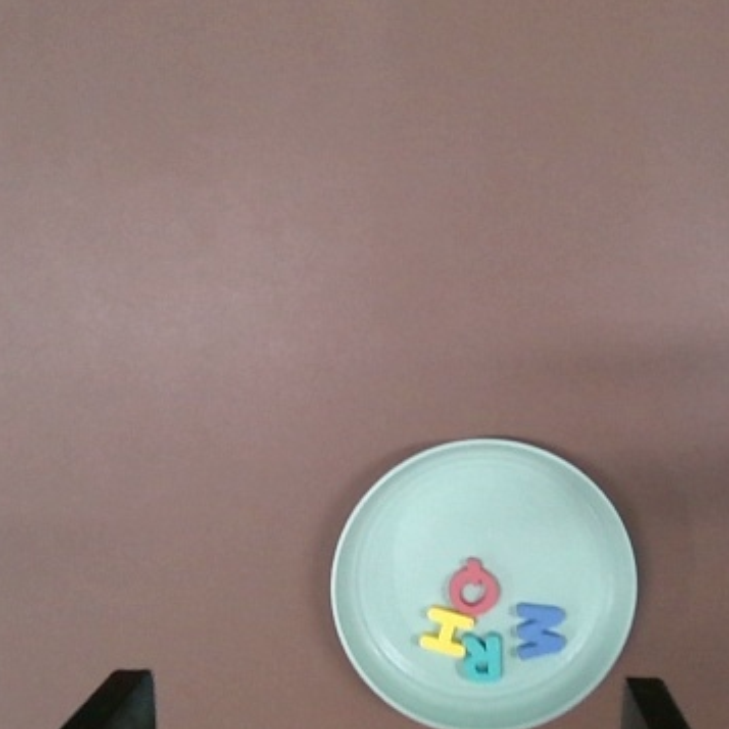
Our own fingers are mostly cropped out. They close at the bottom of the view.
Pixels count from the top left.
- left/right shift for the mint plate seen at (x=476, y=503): right by 3.3 centimetres
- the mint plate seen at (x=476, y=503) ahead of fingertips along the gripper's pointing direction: 36.7 centimetres
